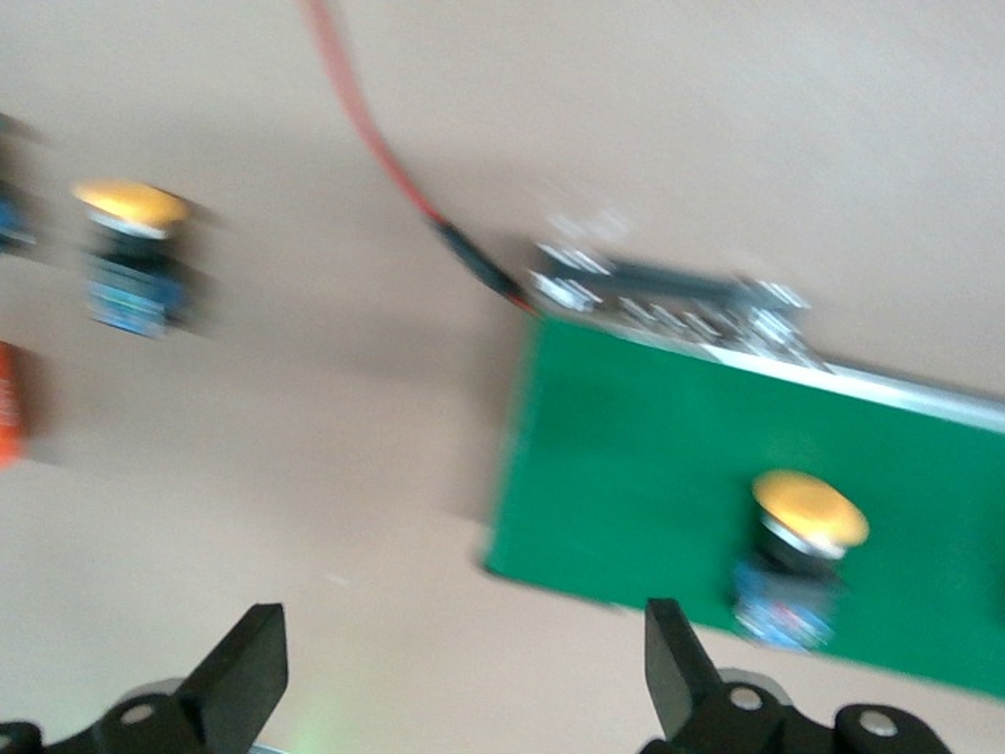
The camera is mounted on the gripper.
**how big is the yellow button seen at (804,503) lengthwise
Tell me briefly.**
I'd put the yellow button seen at (804,503) at 0.055 m.

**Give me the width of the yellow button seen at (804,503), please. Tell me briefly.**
Looks like 0.028 m.

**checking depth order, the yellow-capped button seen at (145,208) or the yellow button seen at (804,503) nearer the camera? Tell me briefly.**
I'd say the yellow button.

